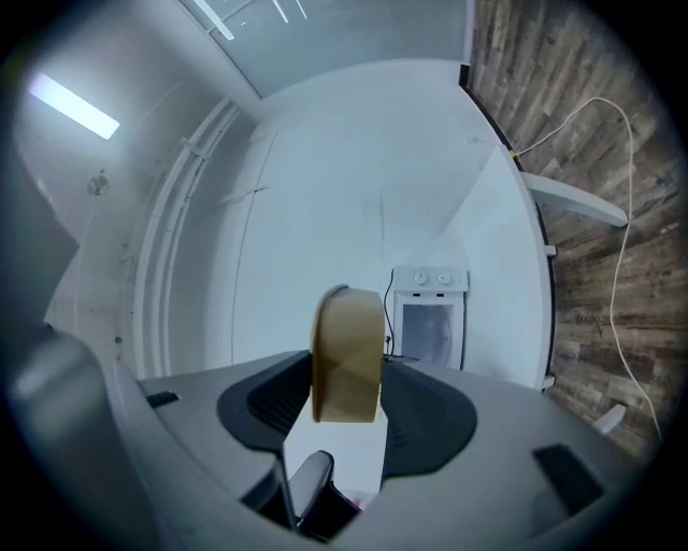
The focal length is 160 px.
Q: Which is nearer to the camera, would you say: the spot at (x=434, y=149) or the point at (x=346, y=353)?
A: the point at (x=346, y=353)
Q: I want to know how far the spot at (x=240, y=194) is from the camera. Use cm.
A: 151.6 centimetres
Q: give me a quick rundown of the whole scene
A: Fisheye view of a mostly white room, turned sideways, with a gripper in the foreground holding a tan blocky object. Behind it is a white appliance with two knobs and a dark window, next to a white surface. There's wood-look flooring with a pale cable on the right, and a bright ceiling light and pipes on the left.
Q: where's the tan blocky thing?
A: Between the black gripper fingers
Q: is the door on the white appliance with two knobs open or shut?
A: The door looks shut.
Q: Distance of the spot at (x=324, y=167) from camera < 70 centimetres? Yes or no?
A: no
Q: Find the depth of the spot at (x=202, y=191). Use cm.
A: 189.4 centimetres
